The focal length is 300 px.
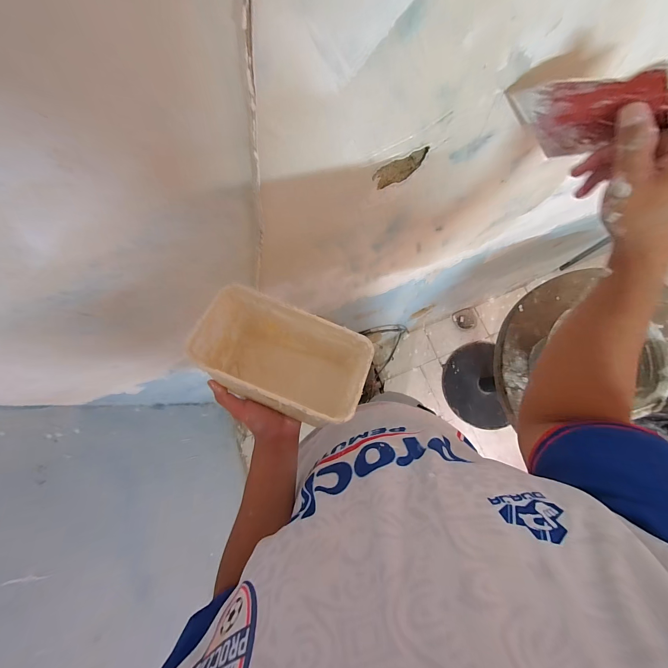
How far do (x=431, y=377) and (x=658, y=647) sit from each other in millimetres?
1466

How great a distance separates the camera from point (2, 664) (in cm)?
44.5

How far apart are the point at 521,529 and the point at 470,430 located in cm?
143.9

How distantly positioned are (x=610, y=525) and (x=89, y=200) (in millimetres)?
427

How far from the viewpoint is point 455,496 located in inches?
8.76

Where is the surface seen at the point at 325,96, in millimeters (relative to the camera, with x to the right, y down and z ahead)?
(-7, -182, 227)

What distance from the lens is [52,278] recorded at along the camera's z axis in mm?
287

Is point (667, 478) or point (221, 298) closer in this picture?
point (667, 478)

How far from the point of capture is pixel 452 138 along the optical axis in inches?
12.53

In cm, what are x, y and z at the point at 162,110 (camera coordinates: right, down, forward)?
(-11.4, -14.8, 19.5)

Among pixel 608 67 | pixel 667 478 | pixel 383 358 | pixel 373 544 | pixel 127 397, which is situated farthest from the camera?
pixel 383 358

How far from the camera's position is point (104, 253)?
291 millimetres

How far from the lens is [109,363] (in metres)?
0.55

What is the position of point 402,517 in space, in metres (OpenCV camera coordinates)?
(0.054, 0.143, 0.230)

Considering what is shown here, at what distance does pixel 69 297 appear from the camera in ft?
1.08

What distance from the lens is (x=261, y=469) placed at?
1.332 ft

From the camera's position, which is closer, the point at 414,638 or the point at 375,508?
the point at 414,638

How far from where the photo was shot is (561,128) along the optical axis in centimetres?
30.6

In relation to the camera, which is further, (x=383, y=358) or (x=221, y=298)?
(x=383, y=358)

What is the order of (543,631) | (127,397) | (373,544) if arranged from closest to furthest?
1. (543,631)
2. (373,544)
3. (127,397)

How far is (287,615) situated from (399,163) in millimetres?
418

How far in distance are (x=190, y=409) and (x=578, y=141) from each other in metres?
1.19

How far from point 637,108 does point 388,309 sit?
740 millimetres
